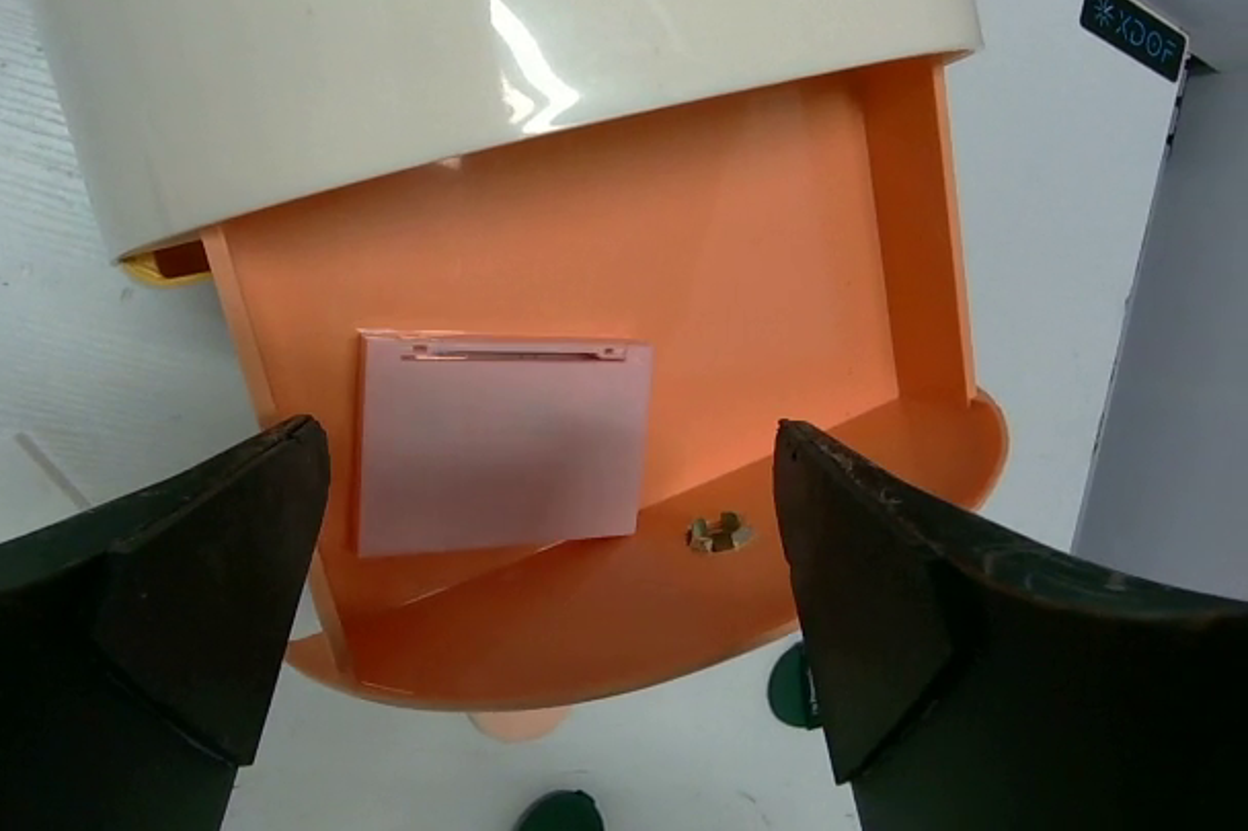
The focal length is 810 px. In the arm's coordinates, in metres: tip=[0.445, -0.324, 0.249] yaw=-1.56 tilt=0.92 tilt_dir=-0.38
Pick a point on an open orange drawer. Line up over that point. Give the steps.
Open orange drawer: pixel (838, 216)
Going straight down, the gripper lands at: (467, 407)
Error right in the picture ≈ 0.116 m
Error up in the picture ≈ 0.050 m
Picture right, in the arm's axes = (cos(yaw), sin(yaw)) = (cos(-1.56), sin(-1.56)) = (0.011, -1.000)
Picture up, in the arm's axes = (-sin(yaw), cos(yaw)) = (1.000, 0.011)
Move = error right * picture right + error up * picture up = 0.116 * (0.011, -1.000) + 0.050 * (1.000, 0.011) = (0.051, -0.115) m
Goal = tip + move = (0.445, -0.324) + (0.051, -0.115) = (0.496, -0.439) m
Distance to move = sqrt(0.051^2 + (-0.115)^2) = 0.126 m
Already lined up (within 0.02 m)? 0.126 >= 0.02, so no
